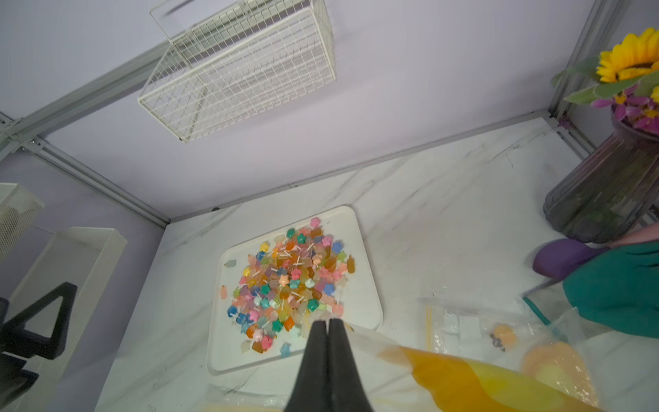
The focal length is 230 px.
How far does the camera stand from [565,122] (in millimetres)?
505

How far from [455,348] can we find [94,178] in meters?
0.93

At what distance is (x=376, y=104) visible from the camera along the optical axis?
1.733ft

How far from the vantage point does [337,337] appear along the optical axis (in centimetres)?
8.1

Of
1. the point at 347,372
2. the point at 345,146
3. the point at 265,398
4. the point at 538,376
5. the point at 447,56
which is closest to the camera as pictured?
the point at 347,372

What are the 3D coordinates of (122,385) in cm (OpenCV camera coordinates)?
(-46.8, 39.7, 53.3)

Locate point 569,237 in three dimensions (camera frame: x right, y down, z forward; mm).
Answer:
(413, 57, 389)

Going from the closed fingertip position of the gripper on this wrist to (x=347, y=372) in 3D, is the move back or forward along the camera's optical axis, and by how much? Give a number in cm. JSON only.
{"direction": "back", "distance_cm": 2.8}

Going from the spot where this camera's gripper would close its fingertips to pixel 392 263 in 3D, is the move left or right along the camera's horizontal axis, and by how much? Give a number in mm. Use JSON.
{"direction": "right", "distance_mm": 136}

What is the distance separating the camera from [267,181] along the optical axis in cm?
70.2

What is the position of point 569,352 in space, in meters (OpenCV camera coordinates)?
(0.321, 0.186, 0.303)

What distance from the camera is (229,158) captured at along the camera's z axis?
0.63 metres

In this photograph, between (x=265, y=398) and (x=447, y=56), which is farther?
(x=447, y=56)

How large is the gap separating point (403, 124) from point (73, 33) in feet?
2.14

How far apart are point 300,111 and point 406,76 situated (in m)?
0.24

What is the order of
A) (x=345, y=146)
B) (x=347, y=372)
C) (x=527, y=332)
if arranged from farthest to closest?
(x=345, y=146) > (x=527, y=332) > (x=347, y=372)

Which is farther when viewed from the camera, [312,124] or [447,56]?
[312,124]

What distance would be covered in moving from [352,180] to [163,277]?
0.61 metres

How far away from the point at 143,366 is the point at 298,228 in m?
0.47

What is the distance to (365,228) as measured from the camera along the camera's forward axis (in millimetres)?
528

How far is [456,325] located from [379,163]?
37.5 cm

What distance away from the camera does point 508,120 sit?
21.95 inches

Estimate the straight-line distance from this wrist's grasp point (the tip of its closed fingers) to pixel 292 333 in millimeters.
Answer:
402

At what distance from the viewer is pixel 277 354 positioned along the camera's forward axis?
1.471 ft

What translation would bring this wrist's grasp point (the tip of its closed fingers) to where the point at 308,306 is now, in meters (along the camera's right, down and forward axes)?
(-0.034, 0.147, 0.370)

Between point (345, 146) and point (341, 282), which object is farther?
point (345, 146)

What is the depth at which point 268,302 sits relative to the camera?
499 millimetres
